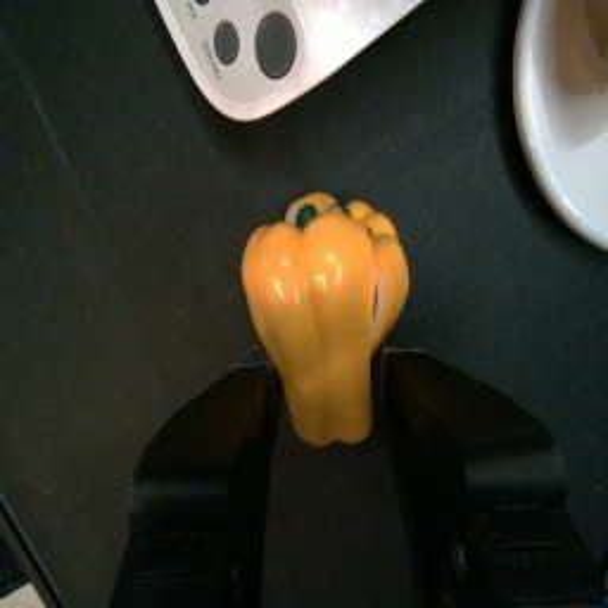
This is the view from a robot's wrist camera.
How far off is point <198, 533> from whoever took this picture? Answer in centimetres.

7.0 centimetres, roughly.

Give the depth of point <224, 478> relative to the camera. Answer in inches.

The depth is 2.8 inches.

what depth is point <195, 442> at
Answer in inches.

Close to 3.0 inches.

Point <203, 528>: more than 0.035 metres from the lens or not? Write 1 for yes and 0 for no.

1

